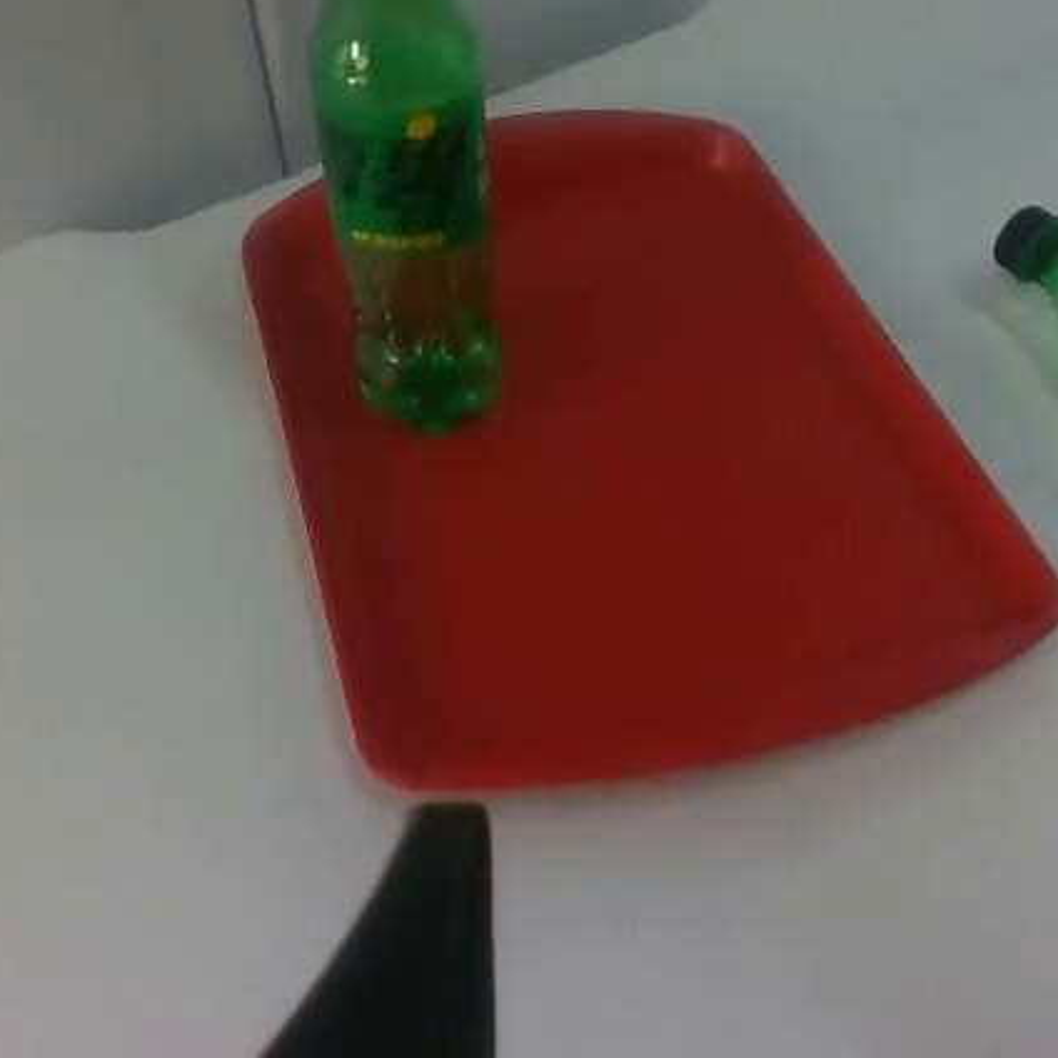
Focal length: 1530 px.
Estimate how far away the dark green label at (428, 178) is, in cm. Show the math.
True span ≈ 5.8 cm
Edge pixels: (329, 191), (485, 171)
Span in the image = √((485 - 329)² + (191 - 171)²) = 157 px
Distance from the camera = focal length × true span / span in the image = 1530 × 5.8 / 157 = 56.5 cm
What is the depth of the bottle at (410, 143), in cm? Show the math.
True span ≈ 5.7 cm
Edge pixels: (323, 150), (482, 139)
Span in the image = √((482 - 323)² + (150 - 139)²) = 159 px
Distance from the camera = focal length × true span / span in the image = 1530 × 5.7 / 159 = 54.8 cm
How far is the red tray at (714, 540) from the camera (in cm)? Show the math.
True span ≈ 25.6 cm
Edge pixels: (305, 513), (910, 370)
Span in the image = √((910 - 305)² + (513 - 370)²) = 622 px
Distance from the camera = focal length × true span / span in the image = 1530 × 25.6 / 622 = 63.0 cm
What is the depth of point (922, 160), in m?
0.765
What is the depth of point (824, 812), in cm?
50.3
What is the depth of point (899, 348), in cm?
66.5
